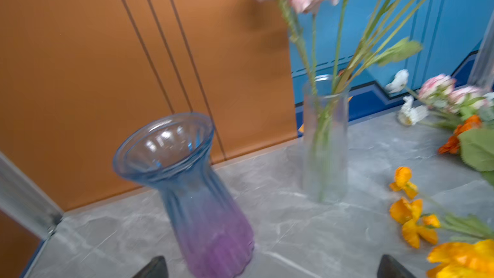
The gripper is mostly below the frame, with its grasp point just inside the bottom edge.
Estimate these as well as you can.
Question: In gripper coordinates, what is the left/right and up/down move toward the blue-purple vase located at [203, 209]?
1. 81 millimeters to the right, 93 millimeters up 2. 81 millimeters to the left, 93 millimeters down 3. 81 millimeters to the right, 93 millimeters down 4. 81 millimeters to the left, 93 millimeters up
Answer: 2

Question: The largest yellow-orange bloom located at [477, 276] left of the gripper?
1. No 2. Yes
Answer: 1

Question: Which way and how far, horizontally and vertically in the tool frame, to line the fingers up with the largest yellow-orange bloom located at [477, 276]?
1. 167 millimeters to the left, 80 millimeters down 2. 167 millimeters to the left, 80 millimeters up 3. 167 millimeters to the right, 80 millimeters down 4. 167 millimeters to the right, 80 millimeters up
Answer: 3

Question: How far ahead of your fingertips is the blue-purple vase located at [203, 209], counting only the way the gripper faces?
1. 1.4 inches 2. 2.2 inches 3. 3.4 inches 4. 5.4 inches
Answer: 4

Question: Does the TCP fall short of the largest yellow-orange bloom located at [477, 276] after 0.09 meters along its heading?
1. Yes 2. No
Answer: 2

